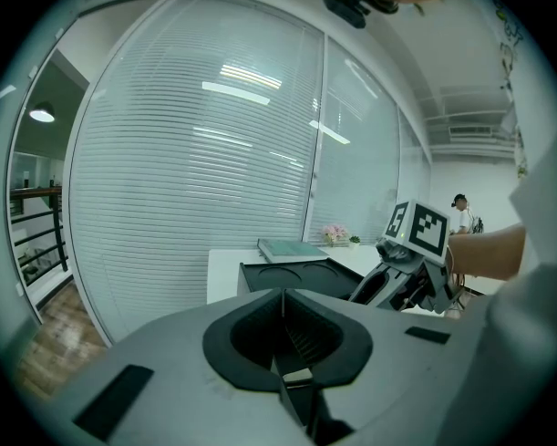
<question>does the spot at pixel (x=171, y=264) sit further than 13 inches away from the lens</question>
<answer>Yes.</answer>
<question>does the spot at pixel (x=299, y=116) sit further than 15 inches away from the lens</question>
<answer>Yes.</answer>
<question>does the spot at pixel (x=375, y=239) sit further than 90 inches away from the lens</question>
<answer>No.</answer>
<question>does the spot at pixel (x=267, y=126) sit further than 50 inches away from the lens</question>
<answer>No.</answer>
<question>does the spot at pixel (x=160, y=220) sit further than 37 inches away from the lens</question>
<answer>No.</answer>
<question>does the spot at pixel (x=323, y=289) sit further than 20 inches away from the lens</question>
<answer>No.</answer>
<question>What's the depth of the spot at pixel (x=398, y=241) in this frame?</question>
<answer>Around 5.9 inches.</answer>
